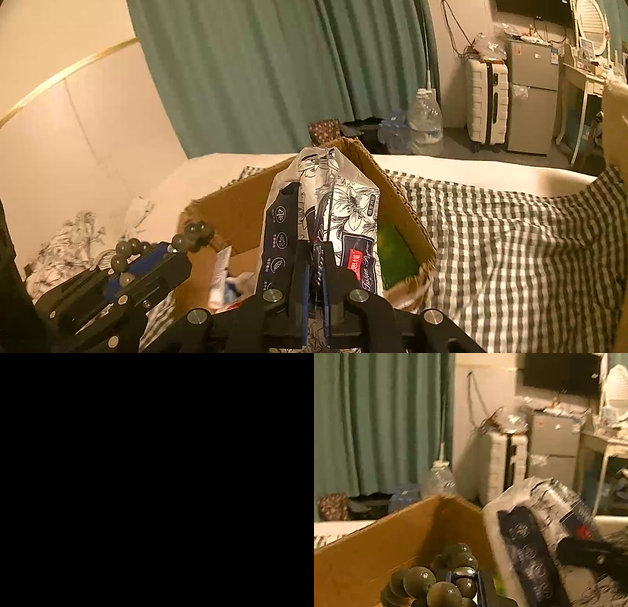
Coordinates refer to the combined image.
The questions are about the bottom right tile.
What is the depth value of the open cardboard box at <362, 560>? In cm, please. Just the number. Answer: 30.3
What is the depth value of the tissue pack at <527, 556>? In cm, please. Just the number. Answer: 16.5
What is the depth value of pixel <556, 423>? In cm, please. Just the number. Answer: 177.9
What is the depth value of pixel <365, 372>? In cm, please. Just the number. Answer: 188.4
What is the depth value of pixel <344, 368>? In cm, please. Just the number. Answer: 179.1
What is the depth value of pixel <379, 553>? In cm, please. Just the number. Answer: 32.3
